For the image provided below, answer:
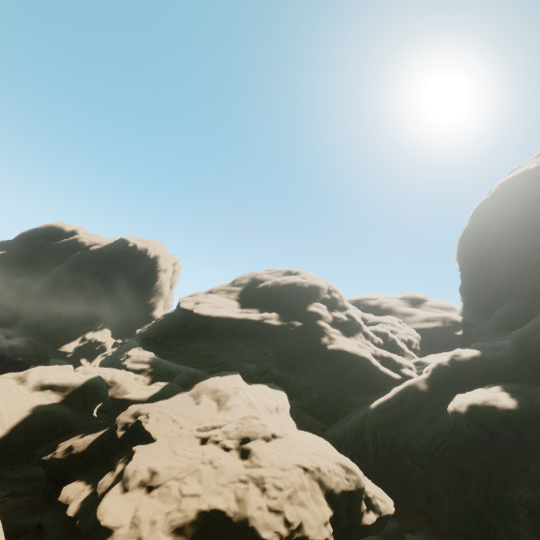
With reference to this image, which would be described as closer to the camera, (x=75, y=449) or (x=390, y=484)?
(x=75, y=449)

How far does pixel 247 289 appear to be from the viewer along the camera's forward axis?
42.5m

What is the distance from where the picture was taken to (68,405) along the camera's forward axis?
1223 inches

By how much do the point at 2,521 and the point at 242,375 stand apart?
28761mm

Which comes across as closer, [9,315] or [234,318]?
[234,318]

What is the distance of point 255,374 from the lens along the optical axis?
134 feet

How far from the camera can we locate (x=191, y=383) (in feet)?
137

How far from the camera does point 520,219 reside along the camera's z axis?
50.5m

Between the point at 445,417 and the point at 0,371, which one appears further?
the point at 0,371

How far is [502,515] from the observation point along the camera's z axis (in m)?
21.5

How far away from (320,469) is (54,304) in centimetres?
5695

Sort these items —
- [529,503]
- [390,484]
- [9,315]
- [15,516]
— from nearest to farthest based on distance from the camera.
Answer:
[15,516]
[529,503]
[390,484]
[9,315]

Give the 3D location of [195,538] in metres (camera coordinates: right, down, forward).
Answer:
(-3.17, 11.50, 12.63)

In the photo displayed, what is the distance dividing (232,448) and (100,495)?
6.79m

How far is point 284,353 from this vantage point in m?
37.9

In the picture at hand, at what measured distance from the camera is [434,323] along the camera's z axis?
64720 millimetres

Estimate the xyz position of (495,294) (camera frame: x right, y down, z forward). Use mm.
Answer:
(39034, 4533, 54917)

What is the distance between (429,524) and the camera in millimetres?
27209

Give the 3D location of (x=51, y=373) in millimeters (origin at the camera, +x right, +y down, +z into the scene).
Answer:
(-24906, 11857, 34058)

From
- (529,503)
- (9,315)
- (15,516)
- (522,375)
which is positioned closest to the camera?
(15,516)

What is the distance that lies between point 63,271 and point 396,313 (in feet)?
238

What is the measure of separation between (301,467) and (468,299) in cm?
6194

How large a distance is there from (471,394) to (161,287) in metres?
60.8
